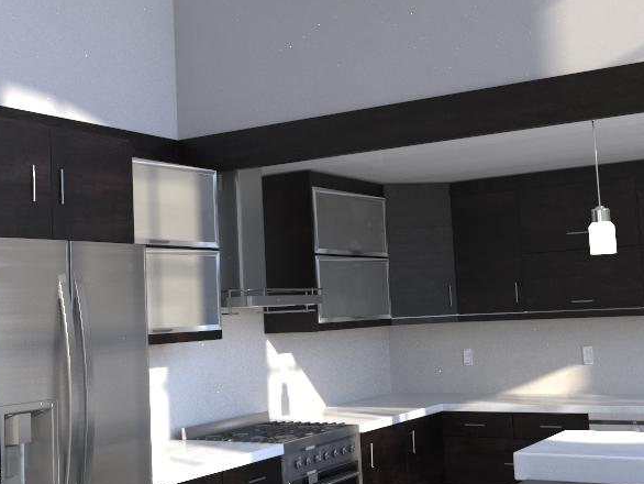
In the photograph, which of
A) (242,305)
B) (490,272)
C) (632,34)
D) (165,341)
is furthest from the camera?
(490,272)

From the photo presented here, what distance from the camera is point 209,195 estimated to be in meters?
4.67

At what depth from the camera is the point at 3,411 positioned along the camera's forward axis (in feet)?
10.1

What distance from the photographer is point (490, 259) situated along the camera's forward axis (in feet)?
20.5

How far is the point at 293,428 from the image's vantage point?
5.01 m

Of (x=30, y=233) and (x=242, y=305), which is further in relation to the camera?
(x=242, y=305)

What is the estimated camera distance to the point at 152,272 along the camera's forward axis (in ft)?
14.0

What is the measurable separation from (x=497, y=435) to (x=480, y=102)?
2.43 meters

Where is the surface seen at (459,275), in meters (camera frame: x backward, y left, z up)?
(-6.36, -0.89, -0.22)

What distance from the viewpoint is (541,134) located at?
188 inches

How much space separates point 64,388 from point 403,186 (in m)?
3.45

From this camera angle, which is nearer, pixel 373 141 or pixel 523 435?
pixel 373 141

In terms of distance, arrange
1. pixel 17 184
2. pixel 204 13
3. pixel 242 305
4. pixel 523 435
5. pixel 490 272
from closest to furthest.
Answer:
pixel 17 184 < pixel 242 305 < pixel 204 13 < pixel 523 435 < pixel 490 272

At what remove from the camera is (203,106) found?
4.96 meters

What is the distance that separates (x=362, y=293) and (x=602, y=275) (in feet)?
4.71

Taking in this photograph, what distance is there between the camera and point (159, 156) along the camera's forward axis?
4.87m

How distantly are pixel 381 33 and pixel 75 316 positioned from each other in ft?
6.50

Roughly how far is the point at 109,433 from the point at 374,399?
3.19m

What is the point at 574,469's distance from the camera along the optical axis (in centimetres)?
337

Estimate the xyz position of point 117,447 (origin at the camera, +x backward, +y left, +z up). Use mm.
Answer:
(-3514, 739, -738)

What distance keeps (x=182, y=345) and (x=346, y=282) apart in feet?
3.95

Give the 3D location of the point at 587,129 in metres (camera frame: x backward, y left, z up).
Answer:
(-4.68, -1.26, 0.54)

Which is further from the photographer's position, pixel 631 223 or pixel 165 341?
pixel 631 223
